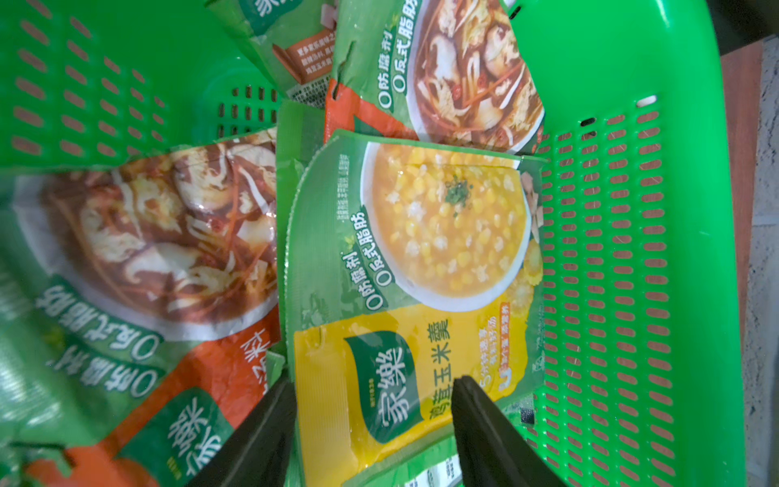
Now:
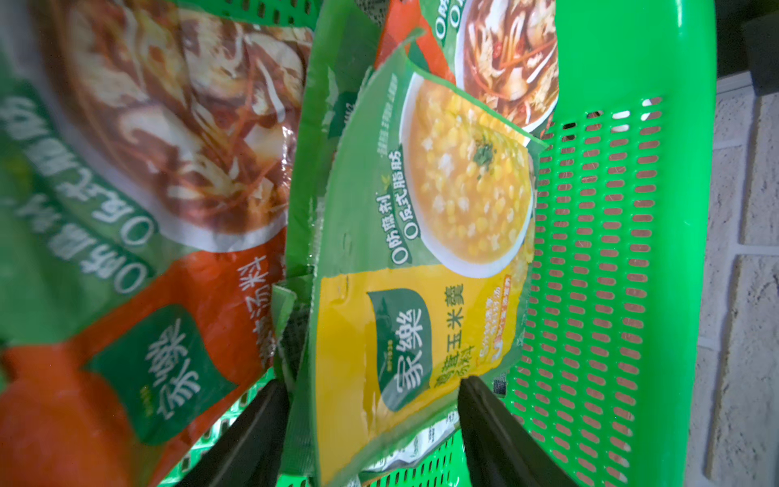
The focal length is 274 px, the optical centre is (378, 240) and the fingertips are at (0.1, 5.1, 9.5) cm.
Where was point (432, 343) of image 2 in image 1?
[416, 378]
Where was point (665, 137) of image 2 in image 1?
[665, 140]
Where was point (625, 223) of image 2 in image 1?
[636, 235]
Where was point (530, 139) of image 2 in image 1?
[521, 160]
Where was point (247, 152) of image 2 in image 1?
[241, 244]
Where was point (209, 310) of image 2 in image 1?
[221, 384]
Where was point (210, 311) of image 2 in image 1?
[222, 385]
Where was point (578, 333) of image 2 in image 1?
[602, 343]
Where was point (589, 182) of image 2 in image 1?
[592, 194]
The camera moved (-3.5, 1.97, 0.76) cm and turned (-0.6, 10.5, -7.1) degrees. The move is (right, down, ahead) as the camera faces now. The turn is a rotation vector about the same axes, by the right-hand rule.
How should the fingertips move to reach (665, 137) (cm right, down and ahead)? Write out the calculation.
Same point in image 1: (665, 140)
Lens distortion: small
Corrected for the turn = (665, 140) rotated by (0.6, -10.5, 7.1) degrees = (585, 180)
Disparity in x = 585 - 665 = -80 px
Pixels from centre = 585 - 378 = 207 px
Depth = (focal length * move right - pixels from centre * move ahead) / disparity = (274 * (-3.5) - 207 * 0.76) / (-80) = (-959 - 157.32) / (-80) = -1116.32 / (-80) = 14.0 cm
Right of the camera: about 14.7 cm
Down from the camera: about -4.9 cm
From the fingertips = (right, down, depth) - fingertips = (14.7, -4.9, 14.0) - (0.1, 5.1, 9.5) = (14.6, -10.0, 4.5) cm
If I closed now, would that point be between the fingertips? no
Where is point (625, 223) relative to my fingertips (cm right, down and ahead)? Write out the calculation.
Same point in image 1: (636, 235)
Lens distortion: small
Corrected for the turn = (636, 235) rotated by (0.6, -10.5, 7.1) degrees = (554, 258)
Disparity in x = 554 - 625 = -71 px
Pixels from centre = 554 - 378 = 176 px
Depth = (focal length * move right - pixels from centre * move ahead) / disparity = (274 * (-3.5) - 176 * 0.76) / (-71) = (-959 - 133.76) / (-71) = -1092.76 / (-71) = 15.4 cm
Right of the camera = (x - centre x) * depth / focal length = (625 - 378) * 15.4 / 274 = 13.9 cm
Down from the camera = (y - centre y) * depth / focal length = (223 - 240) * 15.4 / 274 = -1.0 cm
From the fingertips = (right, down, depth) - fingertips = (13.9, -1.0, 15.4) - (0.1, 5.1, 9.5) = (13.8, -6.1, 5.9) cm
If I closed now, would that point be between the fingertips? no
